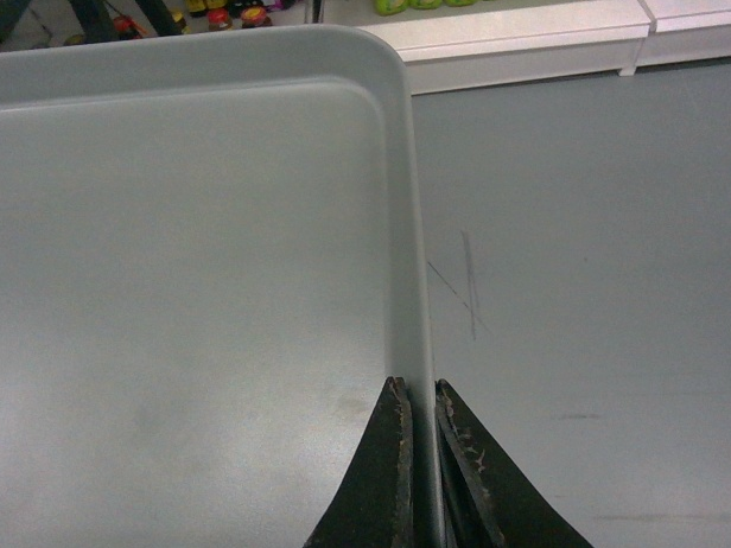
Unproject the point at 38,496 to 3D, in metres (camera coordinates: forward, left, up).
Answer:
(0.101, 0.071, -0.048)

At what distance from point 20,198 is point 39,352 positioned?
5.4 centimetres

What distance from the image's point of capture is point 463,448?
0.247ft

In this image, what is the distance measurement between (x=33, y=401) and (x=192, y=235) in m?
0.06

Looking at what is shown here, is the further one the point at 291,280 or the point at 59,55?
the point at 59,55

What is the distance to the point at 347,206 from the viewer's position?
0.13m

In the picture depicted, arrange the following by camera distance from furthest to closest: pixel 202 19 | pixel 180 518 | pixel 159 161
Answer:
pixel 202 19 > pixel 159 161 > pixel 180 518

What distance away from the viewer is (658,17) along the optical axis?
1233 millimetres

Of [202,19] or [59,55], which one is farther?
[202,19]

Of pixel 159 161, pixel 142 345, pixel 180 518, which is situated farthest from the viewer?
pixel 159 161

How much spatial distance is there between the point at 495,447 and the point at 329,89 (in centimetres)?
12.4

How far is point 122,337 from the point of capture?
12.0 cm

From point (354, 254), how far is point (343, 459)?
5.0 centimetres

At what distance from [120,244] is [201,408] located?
0.06 m

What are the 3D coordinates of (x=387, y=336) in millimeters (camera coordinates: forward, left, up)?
(110, -5, -14)

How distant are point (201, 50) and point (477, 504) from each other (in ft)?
0.50

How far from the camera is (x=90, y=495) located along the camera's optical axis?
0.10 m

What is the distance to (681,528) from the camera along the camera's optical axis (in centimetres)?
76.7

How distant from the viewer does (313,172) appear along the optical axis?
0.14 m

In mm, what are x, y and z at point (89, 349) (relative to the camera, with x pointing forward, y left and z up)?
(118, 69, -19)

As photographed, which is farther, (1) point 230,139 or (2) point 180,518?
(1) point 230,139

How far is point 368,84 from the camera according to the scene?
0.506ft

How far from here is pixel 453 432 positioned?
7.9cm
